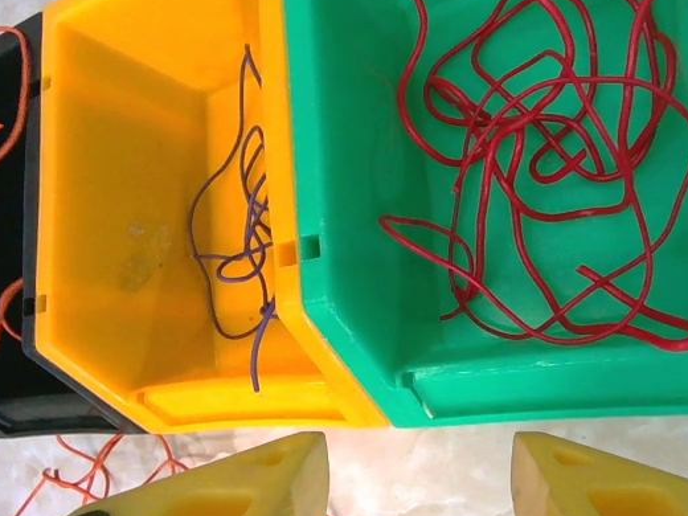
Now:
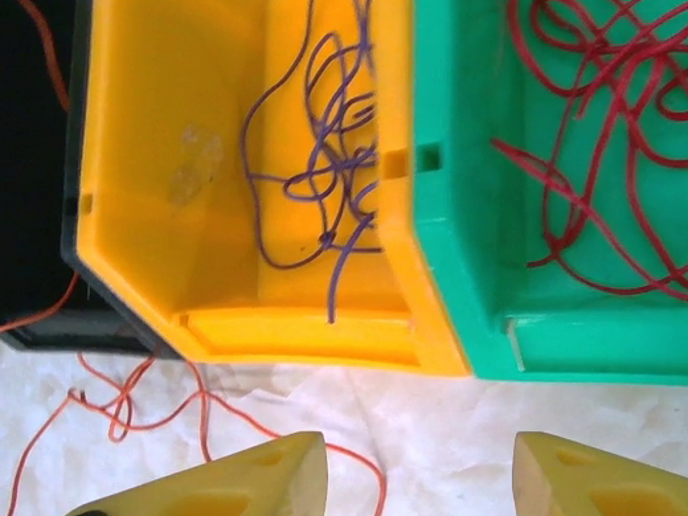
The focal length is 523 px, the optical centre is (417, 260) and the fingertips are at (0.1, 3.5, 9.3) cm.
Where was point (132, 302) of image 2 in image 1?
[90, 386]
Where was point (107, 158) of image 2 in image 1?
[59, 260]
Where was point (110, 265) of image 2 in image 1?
[66, 355]
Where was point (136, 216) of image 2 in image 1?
[89, 307]
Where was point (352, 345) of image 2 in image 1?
[292, 407]
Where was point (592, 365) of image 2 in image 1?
[494, 407]
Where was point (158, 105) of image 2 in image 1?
[104, 207]
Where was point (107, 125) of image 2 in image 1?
[57, 232]
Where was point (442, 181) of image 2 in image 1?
[322, 267]
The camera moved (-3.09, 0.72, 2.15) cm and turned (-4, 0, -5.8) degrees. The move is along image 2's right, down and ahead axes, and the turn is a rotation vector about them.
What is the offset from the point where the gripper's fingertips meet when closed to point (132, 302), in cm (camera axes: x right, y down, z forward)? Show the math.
Same point in image 1: (90, 386)
Lens distortion: small
Corrected for the turn = (90, 386) rotated by (4, 0, 5.8) degrees = (85, 315)
Disparity in x = 85 - 132 = -47 px
Pixels from centre = 85 - 417 = -332 px
Depth = (focal length * move right - pixels from centre * move ahead) / disparity = (523 * (-3.09) - (-332) * 2.15) / (-47) = (-1616.07 - (-713.8)) / (-47) = -902.27 / (-47) = 19.2 cm
Right of the camera = (x - centre x) * depth / focal length = (132 - 417) * 19.2 / 523 = -10.5 cm
Down from the camera = (y - centre y) * depth / focal length = (302 - 260) * 19.2 / 523 = 1.5 cm
From the fingertips = (right, down, depth) - fingertips = (-10.5, 1.5, 19.2) - (0.1, 3.5, 9.3) = (-10.6, -2.0, 9.9) cm
Between the fingers? no
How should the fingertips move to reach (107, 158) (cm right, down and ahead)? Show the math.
Same point in image 1: (59, 260)
Lens distortion: too large to triangulate
Estimated depth ≈ 17.2 cm
Right of the camera = (x - centre x) * depth / focal length = (107 - 417) * 17.2 / 523 = -10.2 cm
Down from the camera = (y - centre y) * depth / focal length = (158 - 260) * 17.2 / 523 = -3.4 cm
From the fingertips = (right, down, depth) - fingertips = (-10.2, -3.4, 17.2) - (0.1, 3.5, 9.3) = (-10.3, -6.9, 7.9) cm
Between the fingers? no
